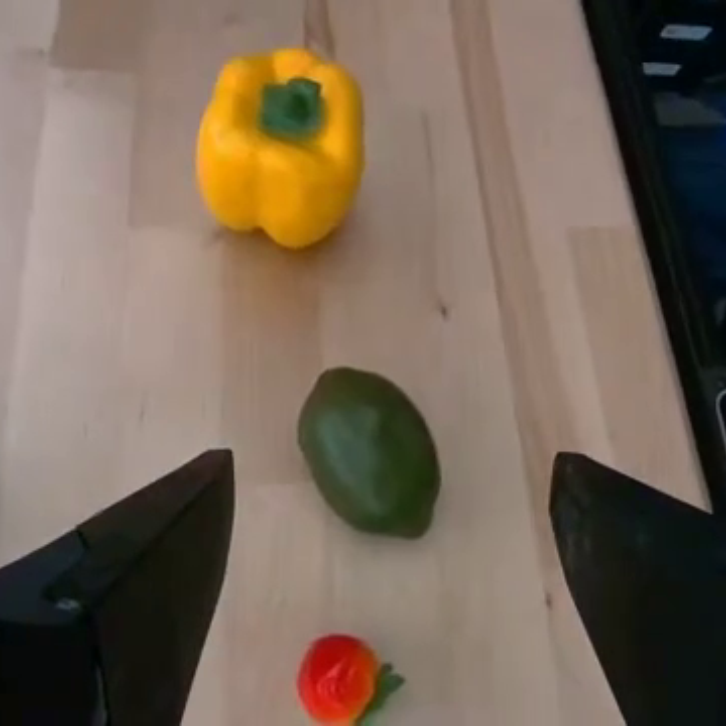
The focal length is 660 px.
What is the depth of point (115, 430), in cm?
28.9
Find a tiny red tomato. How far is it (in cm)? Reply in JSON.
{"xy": [339, 678], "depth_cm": 24.0}
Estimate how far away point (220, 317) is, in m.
0.315
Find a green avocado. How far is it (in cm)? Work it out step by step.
Location: (370, 452)
Edge pixels: (332, 370), (409, 536)
Size in pixels = √((409 - 332)² + (536 - 370)²) = 183 px
Physical size ≈ 7.5 cm
Depth = focal length × physical size / size in pixels = 660 × 7.5 / 183 = 27.0 cm
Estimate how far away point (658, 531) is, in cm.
7.5
